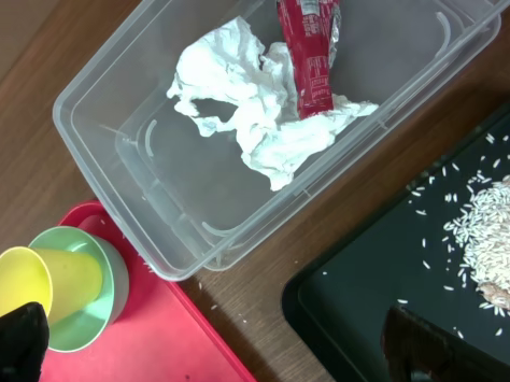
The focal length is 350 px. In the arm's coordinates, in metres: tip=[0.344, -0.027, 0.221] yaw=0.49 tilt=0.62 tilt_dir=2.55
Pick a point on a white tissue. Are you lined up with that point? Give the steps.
White tissue: pixel (225, 73)
Going straight down, the gripper lands at: (296, 260)
Error right in the picture ≈ -0.049 m
Error up in the picture ≈ 0.153 m
Picture right, in the arm's axes = (cos(yaw), sin(yaw)) = (cos(0.49), sin(0.49)) = (0.882, 0.471)
Picture up, in the arm's axes = (-sin(yaw), cos(yaw)) = (-0.471, 0.882)
Move = error right × picture right + error up × picture up = -0.049 × (0.882, 0.471) + 0.153 × (-0.471, 0.882) = (-0.115, 0.112) m
New position = tip + move = (0.344, -0.027) + (-0.115, 0.112) = (0.229, 0.085) m
Distance to move = √((-0.115)² + 0.112²) = 0.161 m
Lined up (within 0.02 m)? 0.161 ≥ 0.02, so no
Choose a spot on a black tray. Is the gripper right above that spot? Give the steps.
Black tray: pixel (344, 289)
Going straight down, the gripper lands at: (296, 260)
Error right in the picture ≈ 0.040 m
Error up in the picture ≈ -0.023 m
Picture right, in the arm's axes = (cos(yaw), sin(yaw)) = (cos(0.49), sin(0.49)) = (0.882, 0.471)
Picture up, in the arm's axes = (-sin(yaw), cos(yaw)) = (-0.471, 0.882)
Move = error right × picture right + error up × picture up = 0.040 × (0.882, 0.471) + (-0.023) × (-0.471, 0.882) = (0.046, -0.001) m
New position = tip + move = (0.344, -0.027) + (0.046, -0.001) = (0.390, -0.028) m
Distance to move = √(0.046² + (-0.001)²) = 0.046 m
Lined up (within 0.02 m)? 0.046 ≥ 0.02, so no
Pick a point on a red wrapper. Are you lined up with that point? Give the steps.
Red wrapper: pixel (309, 16)
Going straight down, the gripper lands at: (296, 260)
Error right in the picture ≈ 0.018 m
Error up in the picture ≈ 0.209 m
Picture right, in the arm's axes = (cos(yaw), sin(yaw)) = (cos(0.49), sin(0.49)) = (0.882, 0.471)
Picture up, in the arm's axes = (-sin(yaw), cos(yaw)) = (-0.471, 0.882)
Move = error right × picture right + error up × picture up = 0.018 × (0.882, 0.471) + 0.209 × (-0.471, 0.882) = (-0.083, 0.193) m
New position = tip + move = (0.344, -0.027) + (-0.083, 0.193) = (0.261, 0.166) m
Distance to move = √((-0.083)² + 0.193²) = 0.210 m
Lined up (within 0.02 m)? 0.210 ≥ 0.02, so no
